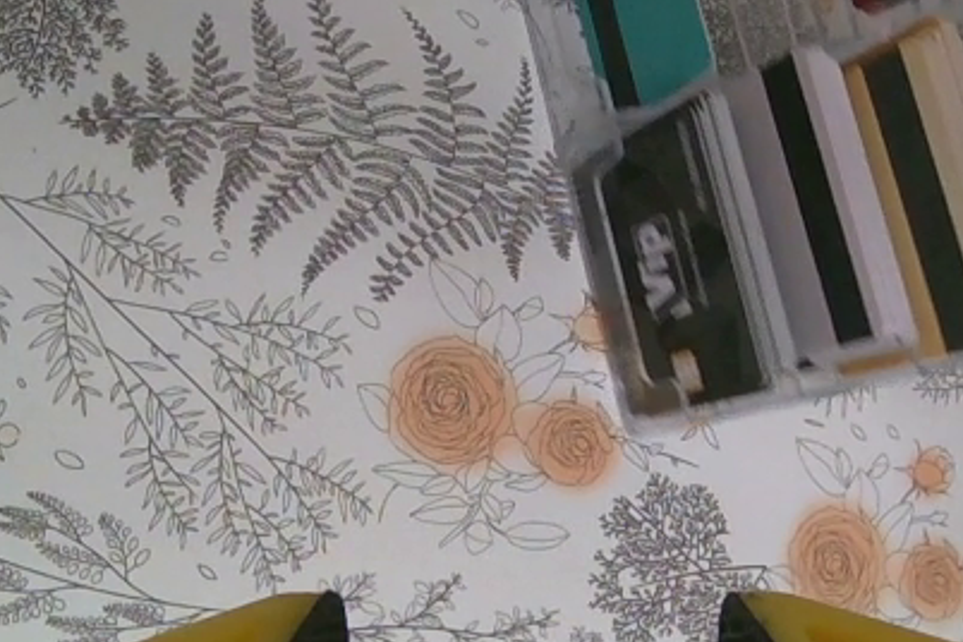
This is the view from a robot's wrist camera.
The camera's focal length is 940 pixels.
If a tool sits on the right side of the black VIP card at (676, 255) in the camera's view and pushes it sideways, will the black VIP card at (676, 255) move away from the gripper?
No
After a vertical flip of this frame, where would the black VIP card at (676, 255) appear: left or right?
Right
